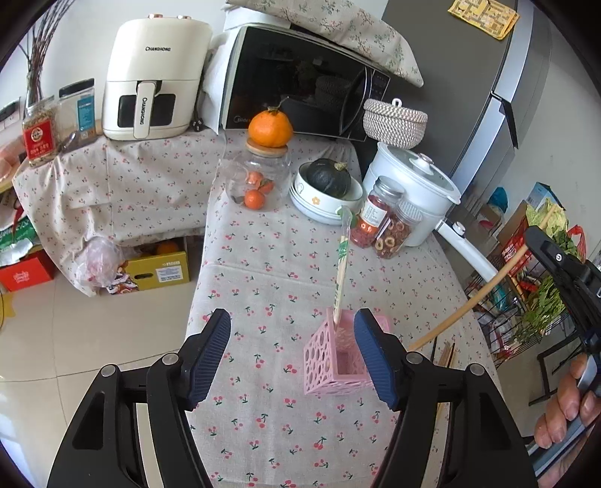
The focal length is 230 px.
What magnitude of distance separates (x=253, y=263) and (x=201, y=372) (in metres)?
0.299

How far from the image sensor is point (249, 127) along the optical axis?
375 millimetres

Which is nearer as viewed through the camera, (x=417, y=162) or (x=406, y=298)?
(x=406, y=298)

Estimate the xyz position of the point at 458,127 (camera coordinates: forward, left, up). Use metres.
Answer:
(0.519, -0.531, 0.407)

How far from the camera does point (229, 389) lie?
0.229m

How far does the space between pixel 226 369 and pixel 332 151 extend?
2.221 feet

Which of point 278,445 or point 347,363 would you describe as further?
point 347,363

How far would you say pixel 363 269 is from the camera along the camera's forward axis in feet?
1.428

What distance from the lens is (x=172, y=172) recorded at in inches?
18.57

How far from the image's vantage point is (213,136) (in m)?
0.479

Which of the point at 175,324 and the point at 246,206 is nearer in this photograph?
the point at 246,206

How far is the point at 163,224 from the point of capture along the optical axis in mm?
515

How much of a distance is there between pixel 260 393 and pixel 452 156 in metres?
0.813

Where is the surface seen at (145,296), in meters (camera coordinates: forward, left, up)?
(0.576, 0.439, -0.128)

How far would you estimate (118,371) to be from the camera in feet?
0.198

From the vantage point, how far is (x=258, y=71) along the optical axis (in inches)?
14.27

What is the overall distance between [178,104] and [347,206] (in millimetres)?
435

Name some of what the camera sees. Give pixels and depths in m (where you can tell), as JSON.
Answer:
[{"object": "white pot", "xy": [417, 187], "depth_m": 0.403}, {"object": "squash", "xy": [324, 191], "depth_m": 0.461}, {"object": "pink perforated utensil holder", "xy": [335, 360]}, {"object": "microwave", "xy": [300, 86], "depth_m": 0.438}]
